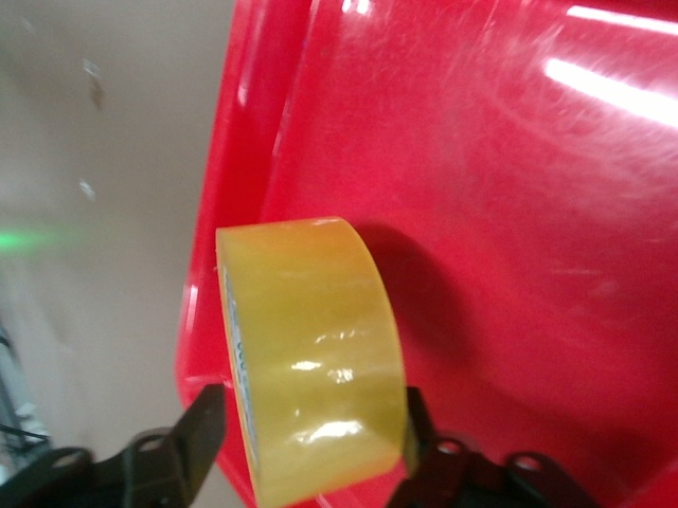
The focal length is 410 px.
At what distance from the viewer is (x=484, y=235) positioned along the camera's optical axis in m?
0.161

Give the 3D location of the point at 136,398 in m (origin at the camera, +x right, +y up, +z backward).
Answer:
(-0.231, -0.161, -0.458)

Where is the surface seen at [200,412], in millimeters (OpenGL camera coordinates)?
(-46, -51, -133)

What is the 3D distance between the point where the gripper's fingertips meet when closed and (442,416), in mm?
63

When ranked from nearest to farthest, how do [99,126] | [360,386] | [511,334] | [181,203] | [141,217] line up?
[360,386], [511,334], [181,203], [141,217], [99,126]

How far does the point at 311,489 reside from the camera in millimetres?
135

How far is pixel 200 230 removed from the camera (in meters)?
0.246

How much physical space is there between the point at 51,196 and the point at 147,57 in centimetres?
34.7

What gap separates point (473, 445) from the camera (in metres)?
0.179

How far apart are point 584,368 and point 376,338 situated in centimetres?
7.7

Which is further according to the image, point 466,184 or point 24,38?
point 24,38

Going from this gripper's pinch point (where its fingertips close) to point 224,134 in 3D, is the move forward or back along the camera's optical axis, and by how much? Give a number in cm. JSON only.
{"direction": "forward", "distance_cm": 5.2}

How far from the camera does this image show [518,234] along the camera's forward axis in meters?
0.152

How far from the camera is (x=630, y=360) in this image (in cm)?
13.4

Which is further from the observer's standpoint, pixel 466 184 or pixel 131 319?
pixel 131 319

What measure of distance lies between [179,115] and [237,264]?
213 mm

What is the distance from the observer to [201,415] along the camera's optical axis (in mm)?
132

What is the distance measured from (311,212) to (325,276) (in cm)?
9.4

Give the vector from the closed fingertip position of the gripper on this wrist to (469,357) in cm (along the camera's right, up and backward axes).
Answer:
(6.5, 1.7, -1.0)

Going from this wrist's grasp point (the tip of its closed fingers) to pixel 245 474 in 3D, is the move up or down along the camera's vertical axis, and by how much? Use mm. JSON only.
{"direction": "down", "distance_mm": 83}

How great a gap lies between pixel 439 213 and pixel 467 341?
5.5 centimetres

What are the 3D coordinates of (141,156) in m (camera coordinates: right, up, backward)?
(-0.173, 0.086, -0.353)

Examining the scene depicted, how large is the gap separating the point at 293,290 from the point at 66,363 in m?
0.684

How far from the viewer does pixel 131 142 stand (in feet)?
1.186

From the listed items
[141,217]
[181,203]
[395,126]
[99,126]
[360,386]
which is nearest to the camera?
[360,386]

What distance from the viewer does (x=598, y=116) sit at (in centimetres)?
13.0

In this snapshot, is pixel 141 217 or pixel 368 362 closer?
pixel 368 362
